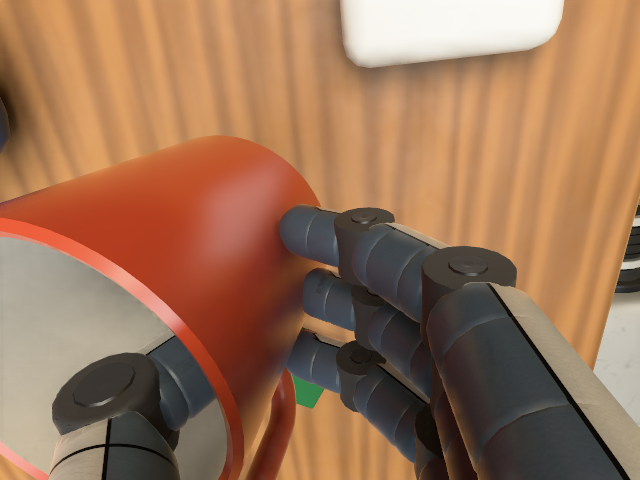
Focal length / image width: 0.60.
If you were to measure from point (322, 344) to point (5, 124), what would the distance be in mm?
254

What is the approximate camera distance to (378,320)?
105 mm

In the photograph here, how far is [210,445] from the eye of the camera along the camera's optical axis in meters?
0.117

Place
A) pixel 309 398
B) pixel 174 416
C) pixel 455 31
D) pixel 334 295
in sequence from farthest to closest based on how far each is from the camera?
pixel 309 398 > pixel 455 31 > pixel 334 295 > pixel 174 416

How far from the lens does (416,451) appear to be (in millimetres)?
99

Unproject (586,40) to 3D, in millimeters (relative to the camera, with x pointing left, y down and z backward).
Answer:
(-160, -120, -237)

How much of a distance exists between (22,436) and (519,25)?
274 millimetres

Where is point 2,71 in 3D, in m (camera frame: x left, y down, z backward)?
(0.203, -0.108, -0.252)

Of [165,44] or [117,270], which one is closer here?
[117,270]

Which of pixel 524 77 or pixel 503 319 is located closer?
pixel 503 319

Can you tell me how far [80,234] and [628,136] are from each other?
12.56 inches

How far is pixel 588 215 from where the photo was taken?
286mm

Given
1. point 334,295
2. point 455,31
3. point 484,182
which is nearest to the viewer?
point 334,295

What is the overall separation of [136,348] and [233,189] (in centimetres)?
8.4

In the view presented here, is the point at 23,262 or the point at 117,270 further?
the point at 23,262

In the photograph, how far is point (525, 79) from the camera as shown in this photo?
0.810 ft

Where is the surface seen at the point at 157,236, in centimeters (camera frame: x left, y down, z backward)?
(3.4, -0.1, -8.2)

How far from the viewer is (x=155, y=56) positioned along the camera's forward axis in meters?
0.246

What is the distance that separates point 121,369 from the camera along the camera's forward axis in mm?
90

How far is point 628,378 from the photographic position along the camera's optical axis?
1.950ft

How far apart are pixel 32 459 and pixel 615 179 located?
0.346 meters

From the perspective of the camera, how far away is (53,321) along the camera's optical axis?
0.436 feet

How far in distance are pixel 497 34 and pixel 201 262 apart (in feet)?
0.686
